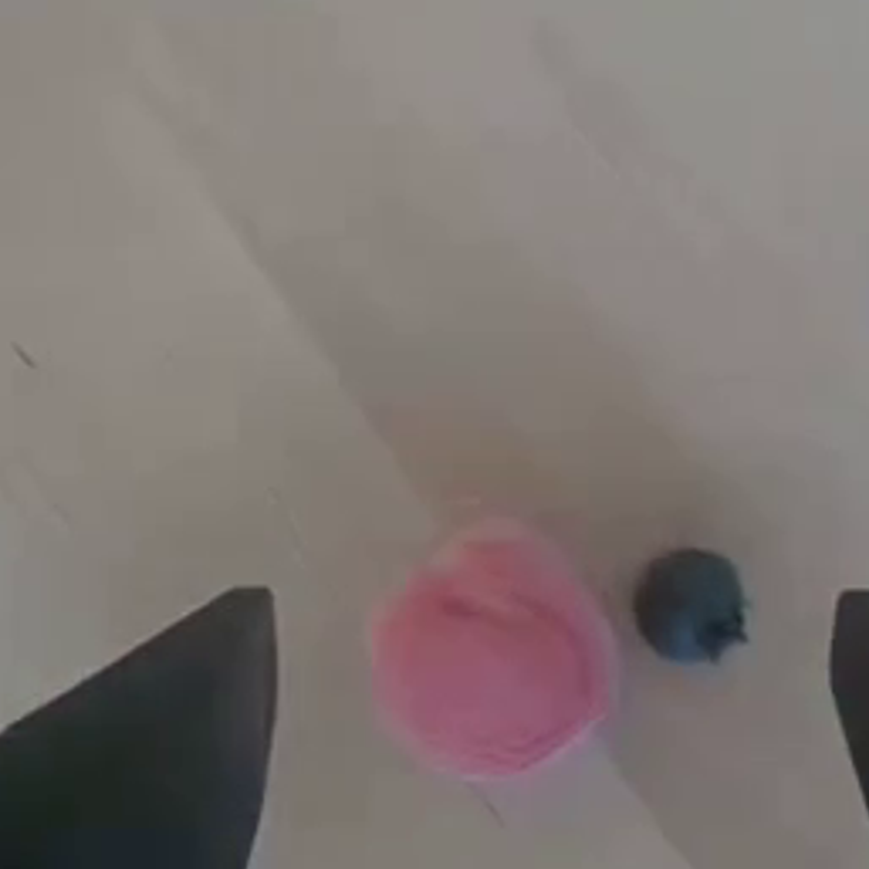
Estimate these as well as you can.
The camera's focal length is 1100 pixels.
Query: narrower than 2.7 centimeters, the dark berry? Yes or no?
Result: Yes.
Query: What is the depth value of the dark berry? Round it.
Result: 14 centimeters.
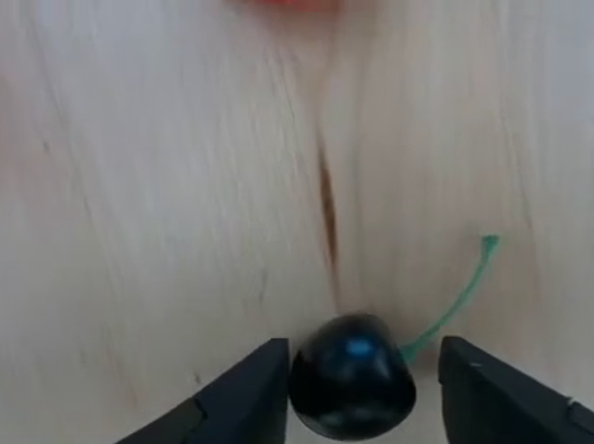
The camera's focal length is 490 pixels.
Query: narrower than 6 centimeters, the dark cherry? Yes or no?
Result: Yes.
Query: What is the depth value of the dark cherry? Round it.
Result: 10 centimeters.
